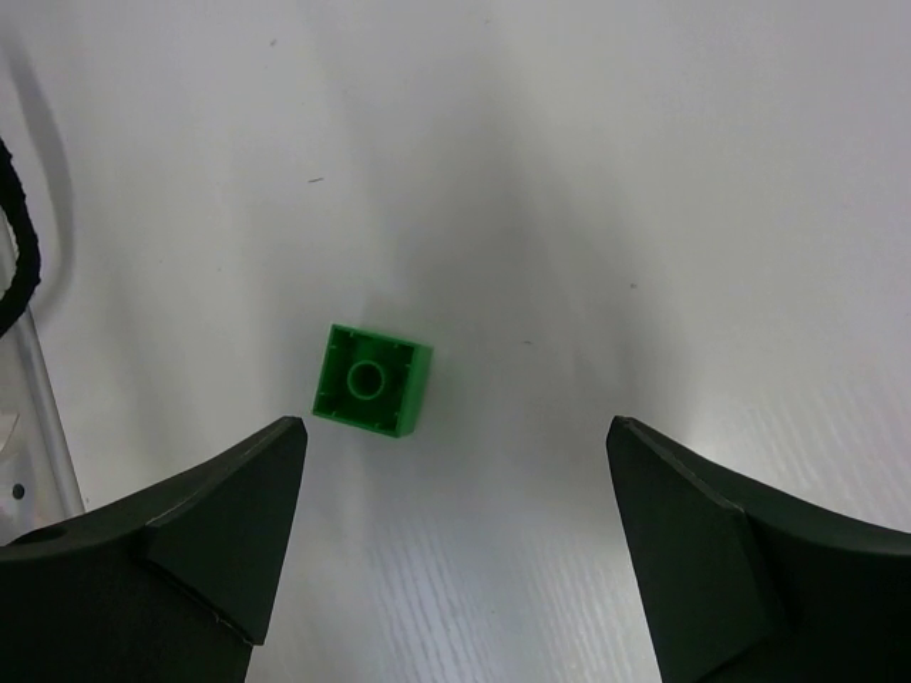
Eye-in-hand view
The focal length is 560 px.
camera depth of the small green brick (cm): 19.2
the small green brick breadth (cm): 3.5
